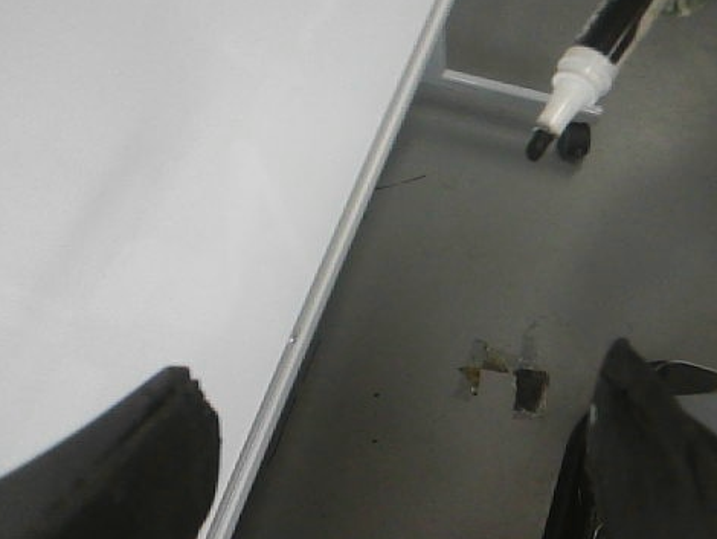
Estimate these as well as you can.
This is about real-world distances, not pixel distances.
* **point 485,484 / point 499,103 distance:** 0.612 metres
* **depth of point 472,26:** 1.338 metres
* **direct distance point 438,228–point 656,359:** 0.388 metres
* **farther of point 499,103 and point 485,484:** point 499,103
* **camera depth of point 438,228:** 1.209 metres
